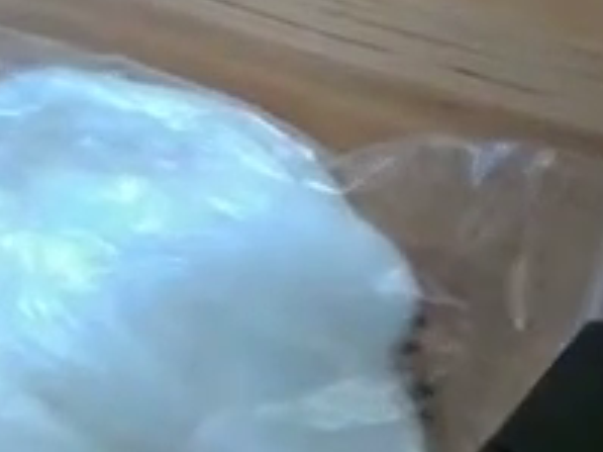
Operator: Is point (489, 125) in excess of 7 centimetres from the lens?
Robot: Yes.
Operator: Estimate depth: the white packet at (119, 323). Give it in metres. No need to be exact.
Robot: 0.13 metres.
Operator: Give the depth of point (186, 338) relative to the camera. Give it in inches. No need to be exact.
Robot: 5 inches.
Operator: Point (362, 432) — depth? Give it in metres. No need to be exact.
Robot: 0.12 metres.
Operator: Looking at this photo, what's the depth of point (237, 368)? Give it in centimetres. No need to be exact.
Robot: 12 centimetres.
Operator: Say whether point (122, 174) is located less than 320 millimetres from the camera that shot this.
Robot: Yes.
